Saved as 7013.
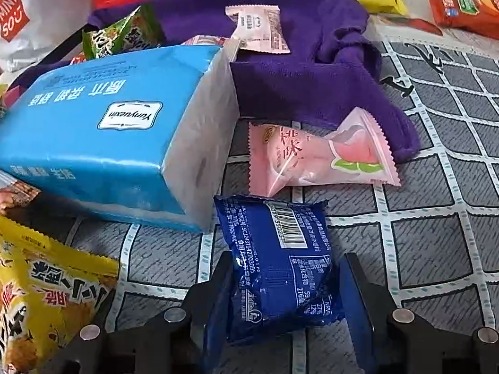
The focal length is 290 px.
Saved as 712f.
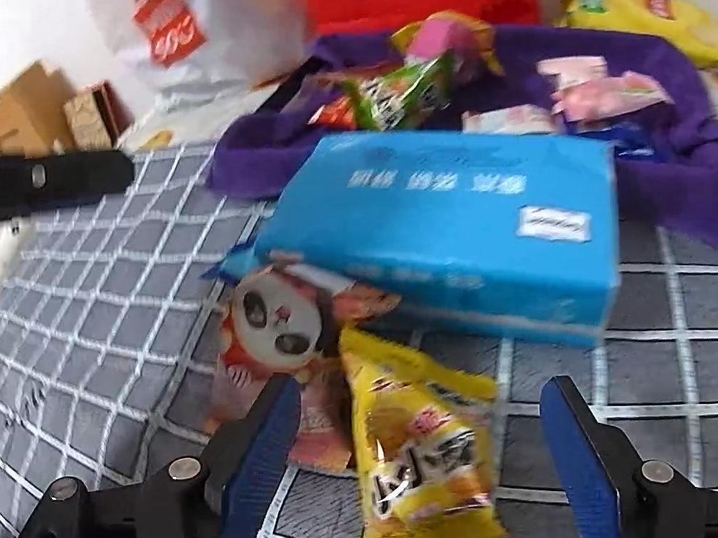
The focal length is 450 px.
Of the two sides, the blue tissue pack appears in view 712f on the right.
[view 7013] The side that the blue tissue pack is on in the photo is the left.
